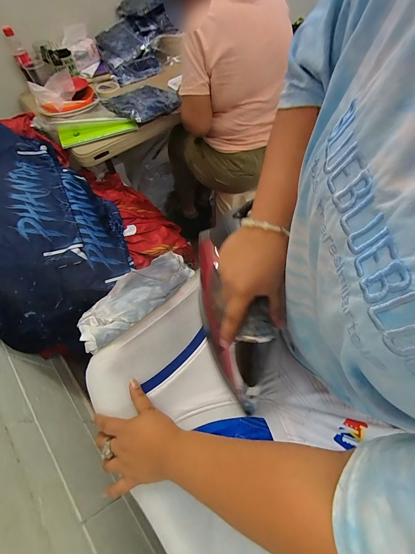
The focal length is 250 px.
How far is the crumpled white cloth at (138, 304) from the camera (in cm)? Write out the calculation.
Edge pixels: (80, 338), (183, 259)
Real size ≈ 28.9 cm
Size in the image = sqrt((183 - 80)^2 + (338 - 259)^2) = 130 px
Distance = focal length * real size / size in the image = 250 * 28.9 / 130 = 55.6 cm
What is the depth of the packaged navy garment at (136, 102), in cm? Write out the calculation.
Edge pixels: (115, 114), (176, 93)
Real size ≈ 22.8 cm
Size in the image = sqrt((176 - 115)^2 + (114 - 93)^2) = 65 px
Distance = focal length * real size / size in the image = 250 * 22.8 / 65 = 87.7 cm
